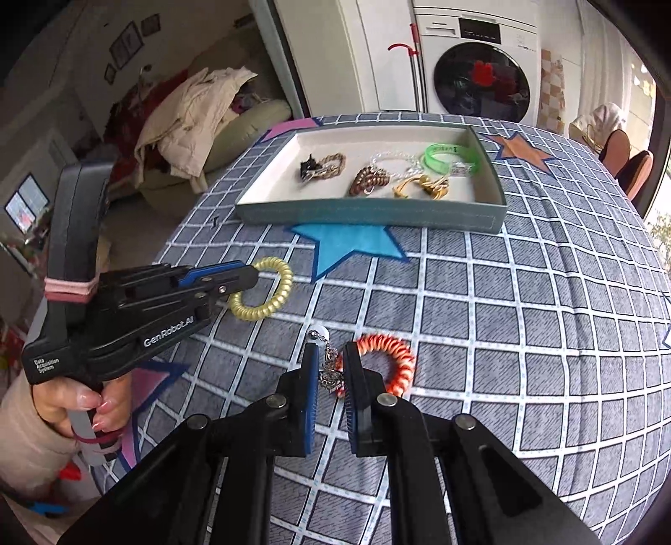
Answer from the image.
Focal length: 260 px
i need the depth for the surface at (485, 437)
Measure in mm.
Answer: The surface at (485, 437) sits about 54 mm away.
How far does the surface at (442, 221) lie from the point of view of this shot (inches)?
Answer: About 8.7 in from the camera.
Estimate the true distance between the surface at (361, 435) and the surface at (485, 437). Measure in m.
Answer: I'd say 0.037 m.
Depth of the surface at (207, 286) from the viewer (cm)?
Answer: I'd estimate 15.3 cm.
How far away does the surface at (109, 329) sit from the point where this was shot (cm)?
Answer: The depth is 8.8 cm.
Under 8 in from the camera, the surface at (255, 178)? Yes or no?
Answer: no
